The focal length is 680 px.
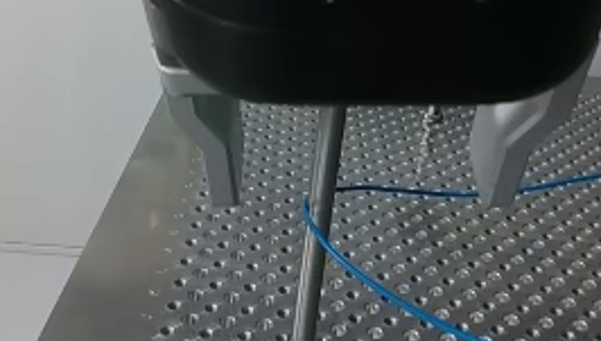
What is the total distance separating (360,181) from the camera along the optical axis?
1.702ft

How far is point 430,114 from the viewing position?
63.6 centimetres

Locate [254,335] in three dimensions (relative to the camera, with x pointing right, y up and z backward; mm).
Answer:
(-24, -87, -364)

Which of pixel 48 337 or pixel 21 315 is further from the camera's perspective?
pixel 21 315

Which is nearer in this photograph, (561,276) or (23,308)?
(561,276)

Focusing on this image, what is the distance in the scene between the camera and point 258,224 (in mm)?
455

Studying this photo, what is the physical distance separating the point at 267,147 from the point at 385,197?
0.364 ft

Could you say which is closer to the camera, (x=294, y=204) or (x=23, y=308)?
(x=294, y=204)

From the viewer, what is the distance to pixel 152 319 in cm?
36.9

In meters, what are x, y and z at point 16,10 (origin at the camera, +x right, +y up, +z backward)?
(-0.496, 0.281, -1.208)

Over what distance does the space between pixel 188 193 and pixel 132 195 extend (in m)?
0.04

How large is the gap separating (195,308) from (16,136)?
3.554 ft

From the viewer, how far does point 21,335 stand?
1283 mm

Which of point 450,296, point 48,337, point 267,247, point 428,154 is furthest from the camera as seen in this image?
point 428,154

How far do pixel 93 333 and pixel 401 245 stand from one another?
0.654 ft

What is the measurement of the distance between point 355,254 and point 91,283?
6.28 inches

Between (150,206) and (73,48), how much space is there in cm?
87.2

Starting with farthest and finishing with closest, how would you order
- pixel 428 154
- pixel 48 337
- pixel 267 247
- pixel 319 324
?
pixel 428 154, pixel 267 247, pixel 319 324, pixel 48 337

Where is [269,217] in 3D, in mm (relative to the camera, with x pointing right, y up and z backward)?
(-21, -32, -464)

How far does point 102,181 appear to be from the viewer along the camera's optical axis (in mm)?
1387

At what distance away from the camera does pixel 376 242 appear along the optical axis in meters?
0.45

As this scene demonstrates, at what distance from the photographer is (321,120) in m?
0.29

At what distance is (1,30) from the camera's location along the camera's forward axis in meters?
1.23
